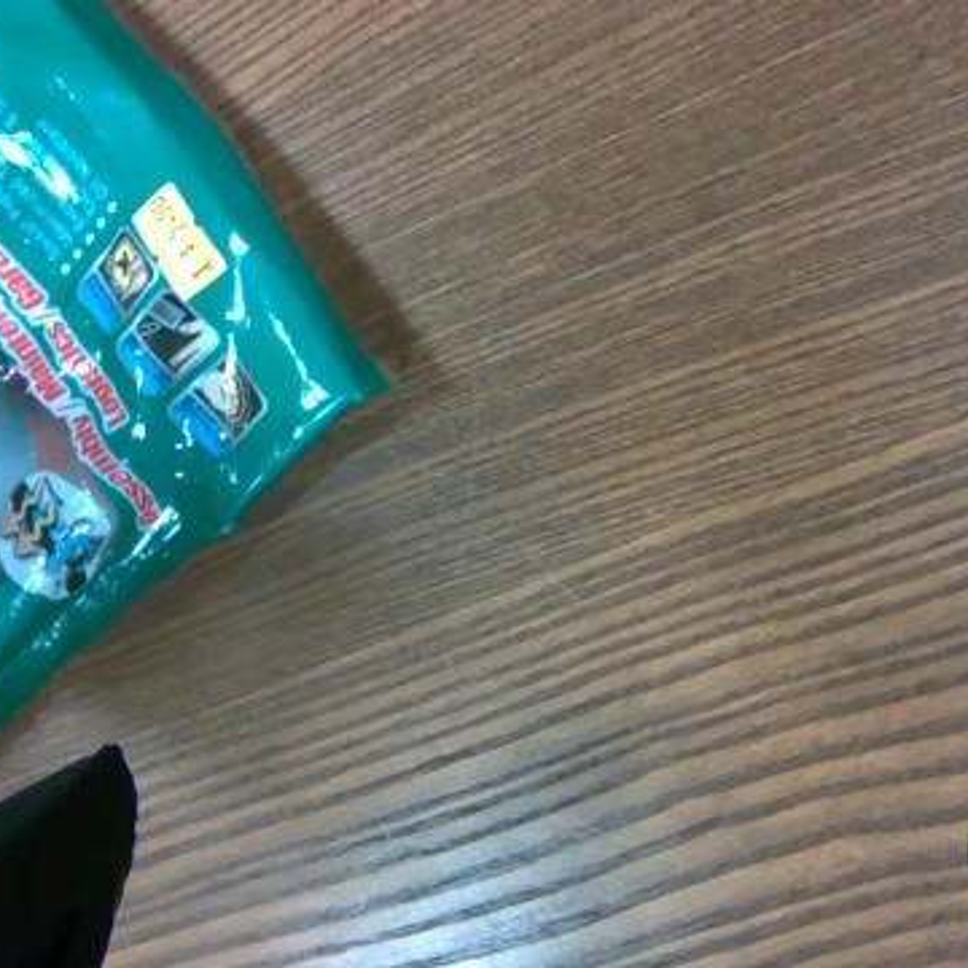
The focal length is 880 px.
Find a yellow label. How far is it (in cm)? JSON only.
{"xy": [176, 240], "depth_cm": 17.6}
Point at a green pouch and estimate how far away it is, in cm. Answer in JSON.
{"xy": [33, 350], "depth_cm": 19.1}
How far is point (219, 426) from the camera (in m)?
0.18
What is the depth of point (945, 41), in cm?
15.7
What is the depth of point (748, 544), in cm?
17.5
